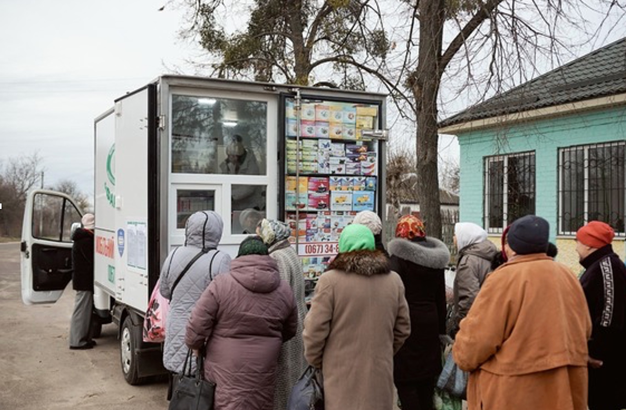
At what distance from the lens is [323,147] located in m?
6.90

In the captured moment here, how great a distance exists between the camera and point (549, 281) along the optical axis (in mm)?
3420

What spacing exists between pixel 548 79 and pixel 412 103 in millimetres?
3051

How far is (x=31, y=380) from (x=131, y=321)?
1.52 meters

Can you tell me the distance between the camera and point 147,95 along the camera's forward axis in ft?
20.8

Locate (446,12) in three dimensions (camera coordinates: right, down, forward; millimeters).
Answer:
(1759, -2533, 9039)

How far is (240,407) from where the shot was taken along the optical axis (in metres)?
4.32

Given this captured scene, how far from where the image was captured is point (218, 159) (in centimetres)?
676

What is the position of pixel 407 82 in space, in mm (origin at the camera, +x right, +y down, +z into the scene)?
(1331, -1723, 9648)

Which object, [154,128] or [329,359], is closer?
[329,359]

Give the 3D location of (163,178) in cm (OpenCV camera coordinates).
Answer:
(-136, -24, 625)

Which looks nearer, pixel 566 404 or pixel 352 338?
pixel 566 404

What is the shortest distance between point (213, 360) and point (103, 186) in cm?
468

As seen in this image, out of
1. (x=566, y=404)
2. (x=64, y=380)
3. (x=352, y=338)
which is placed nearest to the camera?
(x=566, y=404)

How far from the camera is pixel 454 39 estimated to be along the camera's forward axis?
9.24 m

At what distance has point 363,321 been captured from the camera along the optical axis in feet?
13.3

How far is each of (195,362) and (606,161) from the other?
357 inches

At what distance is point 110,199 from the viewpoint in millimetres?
7996

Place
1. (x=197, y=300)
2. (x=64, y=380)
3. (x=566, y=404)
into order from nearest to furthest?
(x=566, y=404) → (x=197, y=300) → (x=64, y=380)

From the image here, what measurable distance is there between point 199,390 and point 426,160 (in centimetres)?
603

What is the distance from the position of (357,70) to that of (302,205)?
8662 mm

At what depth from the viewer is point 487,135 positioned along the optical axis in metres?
14.1
